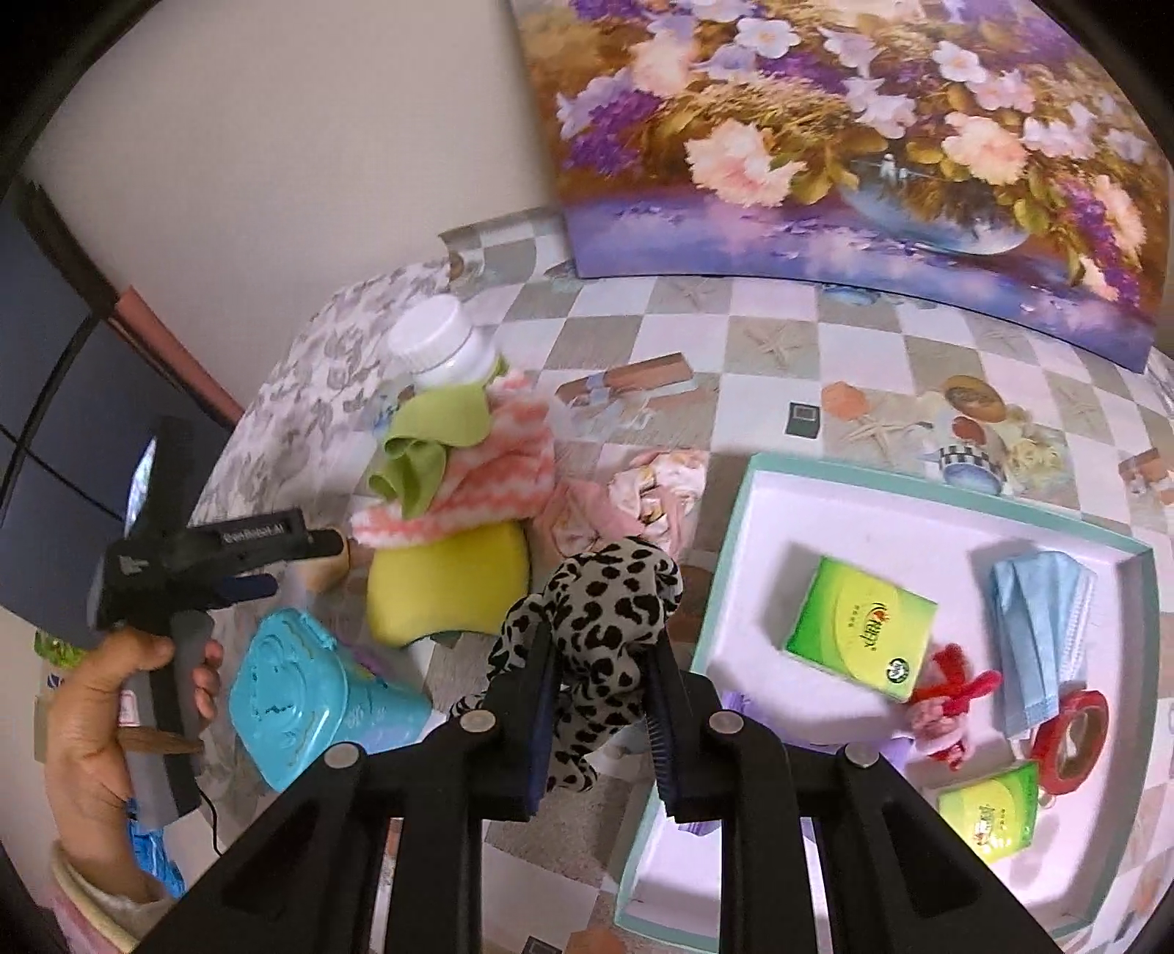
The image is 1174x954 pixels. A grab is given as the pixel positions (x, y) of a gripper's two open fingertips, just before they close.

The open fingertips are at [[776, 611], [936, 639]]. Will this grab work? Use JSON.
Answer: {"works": true}

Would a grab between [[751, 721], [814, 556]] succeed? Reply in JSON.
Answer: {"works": false, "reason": "blocked"}

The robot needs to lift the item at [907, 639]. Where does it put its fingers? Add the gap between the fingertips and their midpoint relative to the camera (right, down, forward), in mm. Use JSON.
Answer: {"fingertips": [[828, 703], [878, 571]], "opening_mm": 70, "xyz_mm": [123, 56, 181]}

